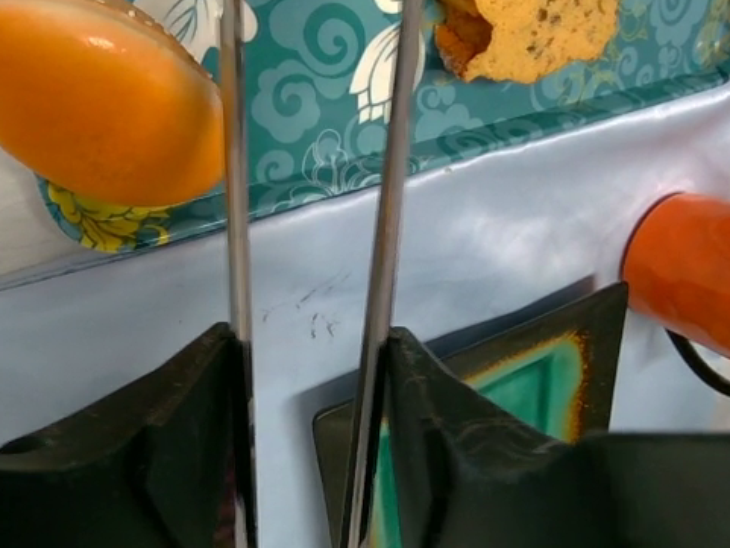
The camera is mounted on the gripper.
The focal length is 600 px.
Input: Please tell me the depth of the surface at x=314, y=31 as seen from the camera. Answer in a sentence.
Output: Relative to the camera, the surface at x=314, y=31 sits at a depth of 22.0 cm.
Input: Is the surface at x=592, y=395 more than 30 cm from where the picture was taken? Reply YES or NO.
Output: YES
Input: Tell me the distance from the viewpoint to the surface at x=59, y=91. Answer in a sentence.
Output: The surface at x=59, y=91 lies at roughly 13.9 cm from the camera.
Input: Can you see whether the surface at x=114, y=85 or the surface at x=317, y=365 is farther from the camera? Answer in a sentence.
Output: Of the surface at x=114, y=85 and the surface at x=317, y=365, the more remote from the camera is the surface at x=317, y=365.
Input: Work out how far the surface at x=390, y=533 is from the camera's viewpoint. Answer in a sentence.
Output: The distance between the lens and the surface at x=390, y=533 is 33.7 cm.
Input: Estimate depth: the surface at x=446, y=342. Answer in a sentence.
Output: The camera is separated from the surface at x=446, y=342 by 31.7 cm.
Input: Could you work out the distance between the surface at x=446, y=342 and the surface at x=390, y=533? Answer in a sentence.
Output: The Euclidean distance from the surface at x=446, y=342 to the surface at x=390, y=533 measures 11.6 cm.
